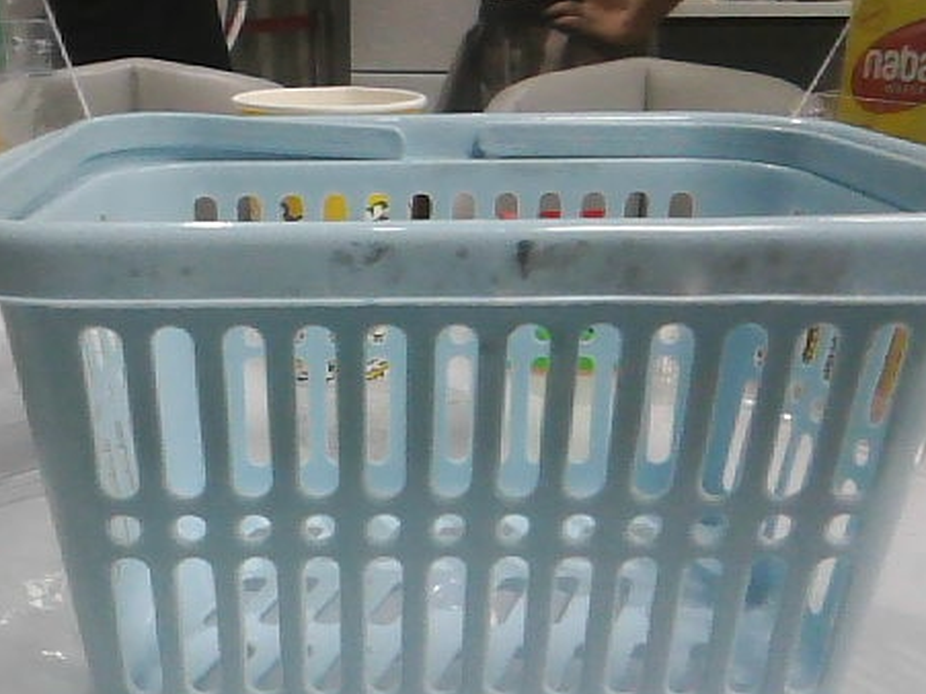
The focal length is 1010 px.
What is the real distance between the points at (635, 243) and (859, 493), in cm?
11.4
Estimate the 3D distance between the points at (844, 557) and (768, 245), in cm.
11.3
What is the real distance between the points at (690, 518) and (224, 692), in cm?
15.5
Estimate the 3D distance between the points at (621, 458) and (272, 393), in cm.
9.9
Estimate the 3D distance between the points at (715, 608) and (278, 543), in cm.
13.5
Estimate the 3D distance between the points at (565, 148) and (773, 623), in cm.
22.9
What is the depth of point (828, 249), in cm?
23.9
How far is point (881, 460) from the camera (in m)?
0.288
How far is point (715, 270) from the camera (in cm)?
24.1
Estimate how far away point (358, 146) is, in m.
0.442
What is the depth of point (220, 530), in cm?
29.6
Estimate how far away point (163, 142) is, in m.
0.440
